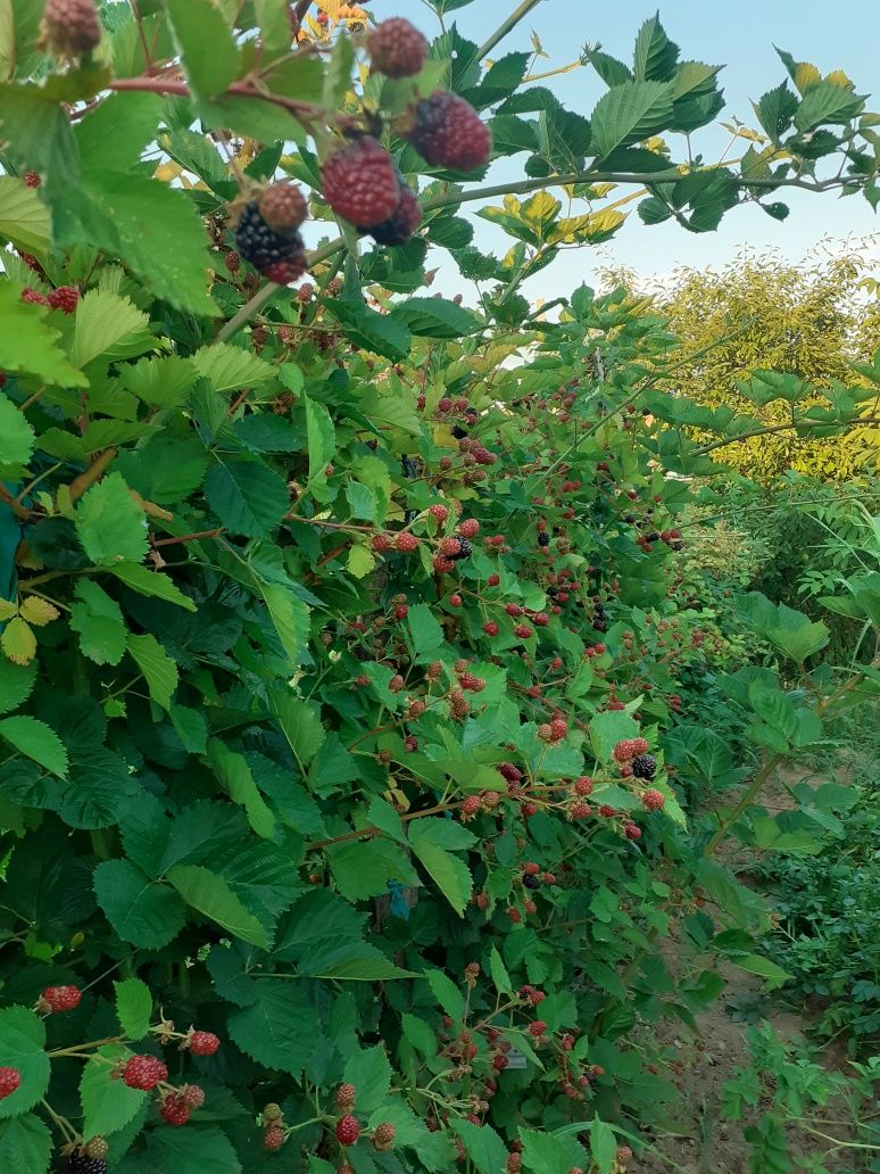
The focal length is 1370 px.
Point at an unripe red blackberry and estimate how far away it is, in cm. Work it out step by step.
Position in the image: (362, 183)
Opposite edges: (353, 143), (372, 226)
Size in the image = √((372 − 353)² + (226 − 143)²) = 85 px
Physical size ≈ 2.4 cm
Depth = focal length × physical size ÷ size in the image = 1370 × 2.4 ÷ 85 = 38.7 cm
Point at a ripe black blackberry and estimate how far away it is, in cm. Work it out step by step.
Position in the image: (449, 133)
Opposite edges: (415, 106), (487, 162)
Size in the image = √((487 − 415)² + (162 − 106)²) = 91 px
Physical size ≈ 2.6 cm
Depth = focal length × physical size ÷ size in the image = 1370 × 2.6 ÷ 91 = 39.1 cm
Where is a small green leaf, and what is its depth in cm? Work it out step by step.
Position in the image: (217, 903)
Opposite edges: (174, 867), (268, 945)
Size in the image = √((268 − 174)² + (945 − 867)²) = 122 px
Physical size ≈ 5.5 cm
Depth = focal length × physical size ÷ size in the image = 1370 × 5.5 ÷ 122 = 61.8 cm
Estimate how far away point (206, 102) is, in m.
0.38
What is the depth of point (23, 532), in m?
0.64
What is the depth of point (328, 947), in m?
0.72
